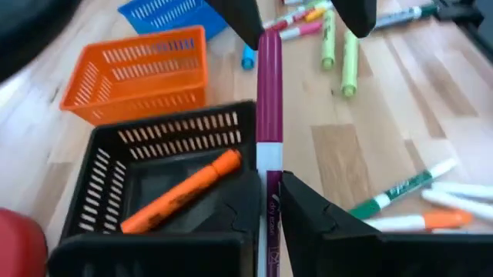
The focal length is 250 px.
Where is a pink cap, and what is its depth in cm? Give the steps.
Pixel: (309, 28)
Endpoints: (299, 30), (322, 25)
Size in pixels = √((322 − 299)² + (30 − 25)²) = 24 px
Actual size ≈ 3.6 cm
Depth = focal length × actual size / size in pixels = 250 × 3.6 / 24 = 37.5 cm
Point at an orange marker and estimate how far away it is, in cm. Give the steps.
Pixel: (148, 218)
Endpoints: (176, 185), (187, 201)
Size in pixels = √((187 − 176)² + (201 − 185)²) = 19 px
Actual size ≈ 1.7 cm
Depth = focal length × actual size / size in pixels = 250 × 1.7 / 19 = 22.4 cm
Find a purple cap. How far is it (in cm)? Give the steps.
Pixel: (269, 76)
Endpoints: (269, 30), (269, 141)
Size in pixels = 141 − 30 = 111 px
Actual size ≈ 4.6 cm
Depth = focal length × actual size / size in pixels = 250 × 4.6 / 111 = 10.4 cm
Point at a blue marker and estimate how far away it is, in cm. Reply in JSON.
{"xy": [249, 61], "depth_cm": 33.2}
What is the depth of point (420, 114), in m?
0.269
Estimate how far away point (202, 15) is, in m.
0.365
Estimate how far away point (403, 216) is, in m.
0.202
